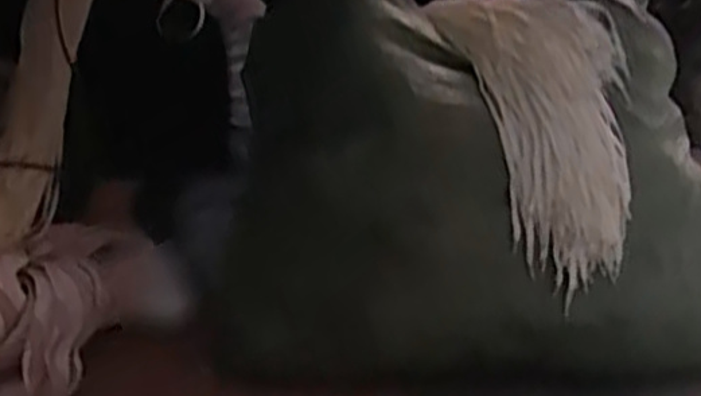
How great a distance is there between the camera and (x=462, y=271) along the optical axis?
4.442 feet

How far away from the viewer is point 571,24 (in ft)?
4.697

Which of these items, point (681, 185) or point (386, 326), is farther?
point (681, 185)

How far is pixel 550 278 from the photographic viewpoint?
53.57 inches

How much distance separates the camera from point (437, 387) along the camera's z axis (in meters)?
1.385

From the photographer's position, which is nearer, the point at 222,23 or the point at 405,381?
the point at 405,381

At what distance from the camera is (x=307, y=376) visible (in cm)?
138.1

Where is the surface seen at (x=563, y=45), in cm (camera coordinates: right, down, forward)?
(28.4, -20.4, 141.3)

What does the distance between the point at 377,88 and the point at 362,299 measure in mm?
274

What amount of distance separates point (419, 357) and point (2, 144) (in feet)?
2.210

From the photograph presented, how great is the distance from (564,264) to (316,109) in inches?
14.79

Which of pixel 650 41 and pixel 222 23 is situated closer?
pixel 650 41

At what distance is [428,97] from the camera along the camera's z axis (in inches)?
53.66

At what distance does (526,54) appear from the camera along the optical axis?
1.403 metres

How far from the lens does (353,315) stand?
4.489 feet

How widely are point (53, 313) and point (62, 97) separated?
1.121 feet

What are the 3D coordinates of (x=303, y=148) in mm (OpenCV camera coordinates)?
(-59, -61, 1311)

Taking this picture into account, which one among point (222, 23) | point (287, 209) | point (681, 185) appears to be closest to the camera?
point (287, 209)

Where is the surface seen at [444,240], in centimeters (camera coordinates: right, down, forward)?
(12.0, 5.4, 134.8)

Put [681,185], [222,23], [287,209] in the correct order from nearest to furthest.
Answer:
[287,209] < [681,185] < [222,23]

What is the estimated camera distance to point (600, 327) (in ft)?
4.691

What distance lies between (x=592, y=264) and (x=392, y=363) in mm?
292

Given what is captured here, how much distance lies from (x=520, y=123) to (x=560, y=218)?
0.444 ft
